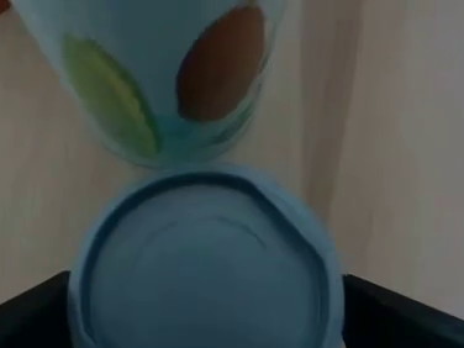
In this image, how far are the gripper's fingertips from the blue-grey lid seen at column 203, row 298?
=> About 0.018 meters.
